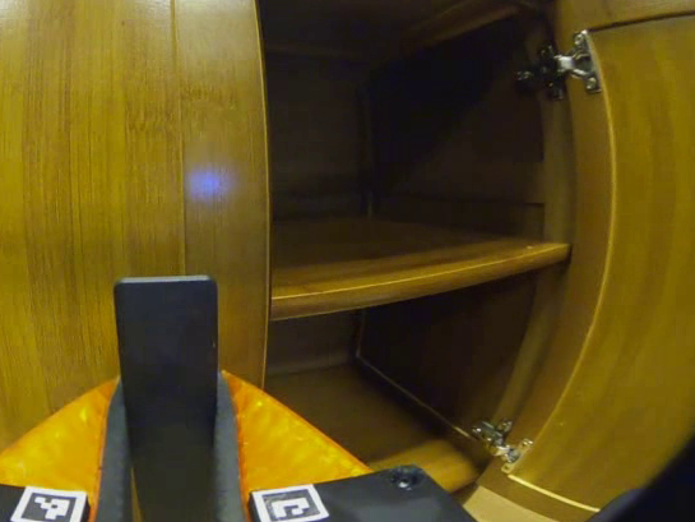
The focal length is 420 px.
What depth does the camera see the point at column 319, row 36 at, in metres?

0.383

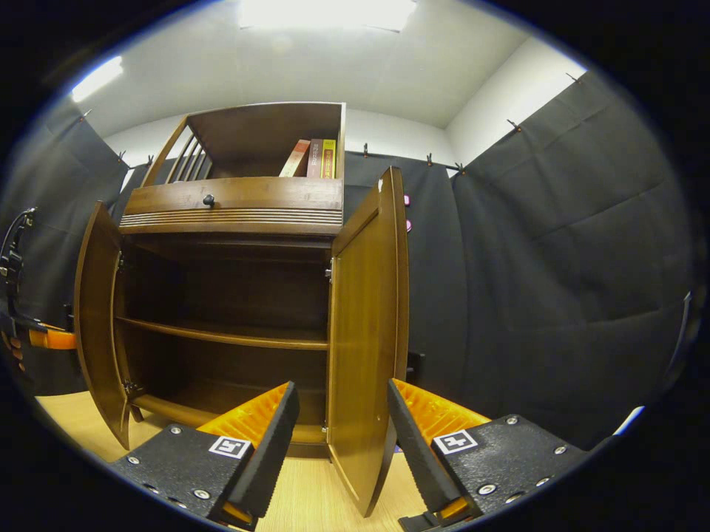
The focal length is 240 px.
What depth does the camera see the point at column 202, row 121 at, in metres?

0.599

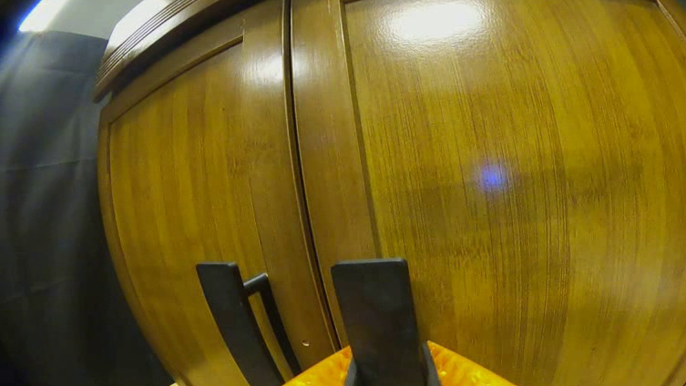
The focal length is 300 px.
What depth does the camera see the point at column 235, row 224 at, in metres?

0.177

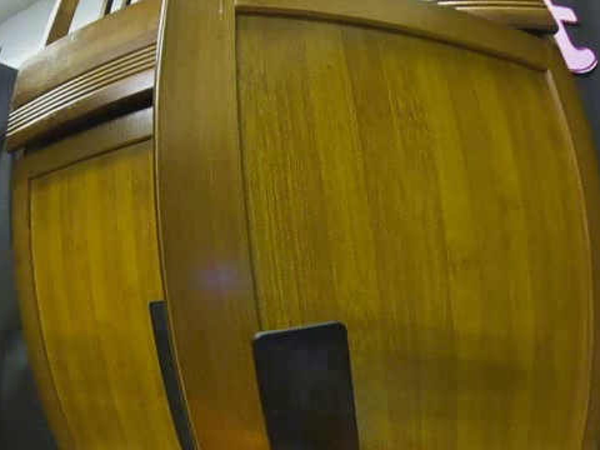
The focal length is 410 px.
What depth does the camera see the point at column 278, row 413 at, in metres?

0.121

